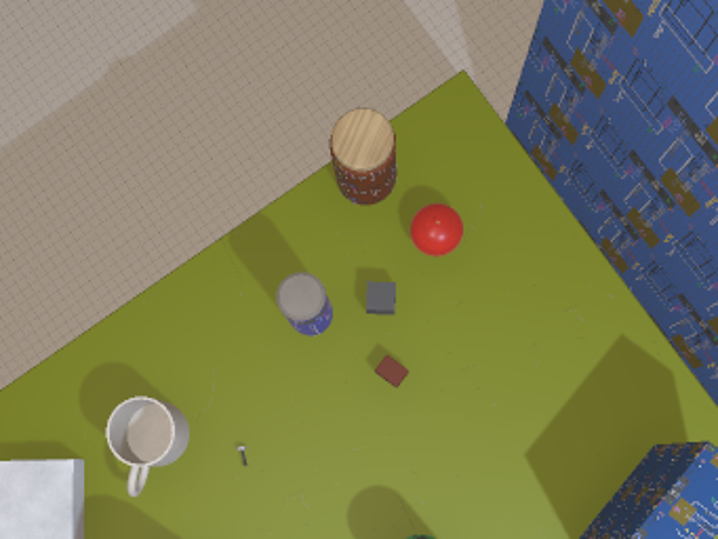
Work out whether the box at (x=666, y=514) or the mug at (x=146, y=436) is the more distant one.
the mug
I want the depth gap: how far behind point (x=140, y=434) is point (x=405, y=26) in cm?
73.1 cm
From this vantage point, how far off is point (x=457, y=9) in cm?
190.9 cm
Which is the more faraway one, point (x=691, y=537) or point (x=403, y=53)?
point (x=403, y=53)
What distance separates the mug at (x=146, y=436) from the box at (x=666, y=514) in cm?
59.0 cm
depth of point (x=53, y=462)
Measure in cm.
113.4 cm
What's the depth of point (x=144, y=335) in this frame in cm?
120.4 cm
